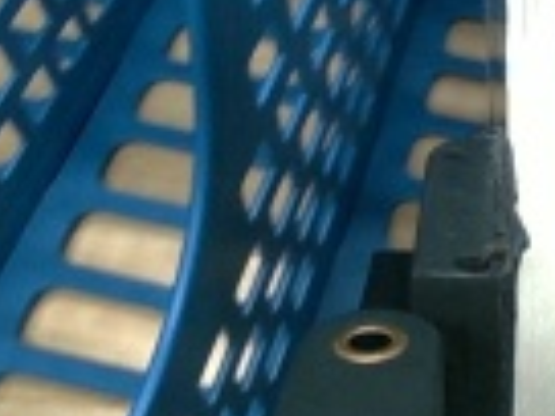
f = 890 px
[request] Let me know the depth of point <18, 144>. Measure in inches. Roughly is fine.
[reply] Approx. 10 inches.
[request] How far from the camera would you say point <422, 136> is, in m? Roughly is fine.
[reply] Approx. 0.26 meters.
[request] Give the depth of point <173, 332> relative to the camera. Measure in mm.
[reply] Approx. 140 millimeters.
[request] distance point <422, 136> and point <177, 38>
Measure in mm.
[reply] Approx. 86 millimeters.
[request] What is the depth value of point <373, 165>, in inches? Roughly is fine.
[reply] Approx. 10 inches.
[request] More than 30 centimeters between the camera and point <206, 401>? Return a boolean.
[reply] False
